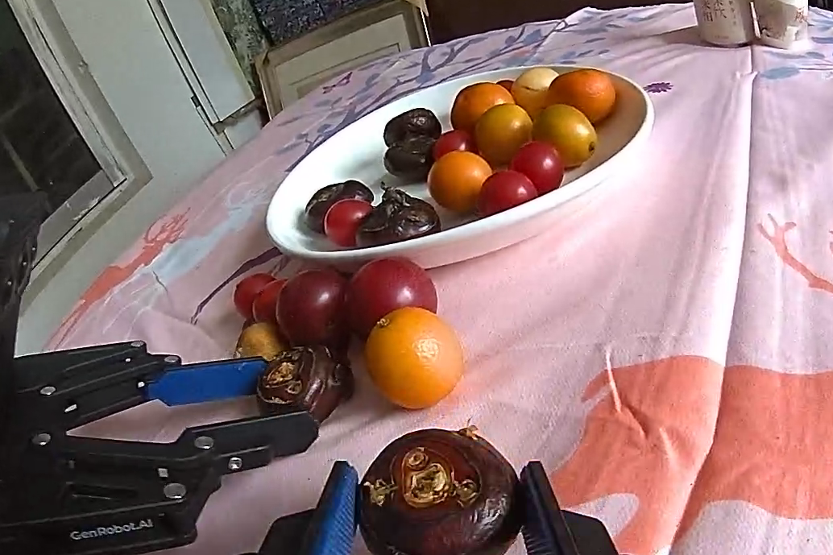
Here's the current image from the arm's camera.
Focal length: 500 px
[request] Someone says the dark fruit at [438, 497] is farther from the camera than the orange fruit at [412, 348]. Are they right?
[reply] no
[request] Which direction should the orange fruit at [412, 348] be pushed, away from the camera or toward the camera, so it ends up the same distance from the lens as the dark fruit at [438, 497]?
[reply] toward the camera
